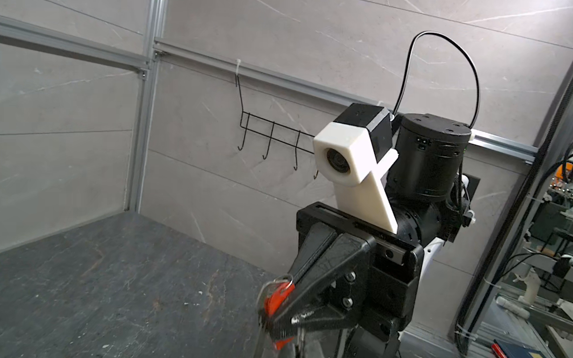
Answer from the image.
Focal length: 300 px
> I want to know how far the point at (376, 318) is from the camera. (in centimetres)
Its depth is about 20.8 cm.
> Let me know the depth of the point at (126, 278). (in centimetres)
Close to 66.7 cm.
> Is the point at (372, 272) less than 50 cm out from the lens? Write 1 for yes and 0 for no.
1
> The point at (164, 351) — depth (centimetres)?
Approximately 51.9 cm.
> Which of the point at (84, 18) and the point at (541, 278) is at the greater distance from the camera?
I think the point at (541, 278).
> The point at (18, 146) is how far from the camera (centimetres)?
About 65.3 cm.
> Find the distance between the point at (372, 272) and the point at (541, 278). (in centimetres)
About 117.9 cm, straight-line.
